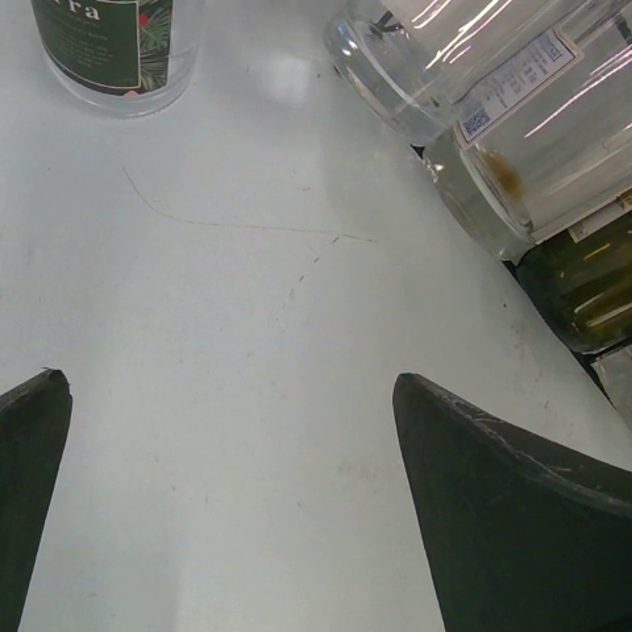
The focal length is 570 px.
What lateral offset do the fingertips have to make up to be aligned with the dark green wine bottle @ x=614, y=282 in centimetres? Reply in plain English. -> The arm's lateral step to align the jaws with the dark green wine bottle @ x=614, y=282 is 21.0 cm right.
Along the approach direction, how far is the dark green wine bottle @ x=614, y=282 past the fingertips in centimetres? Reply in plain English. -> Moving straight along its axis, the tool tip reaches the level of the dark green wine bottle @ x=614, y=282 after 12.7 cm.
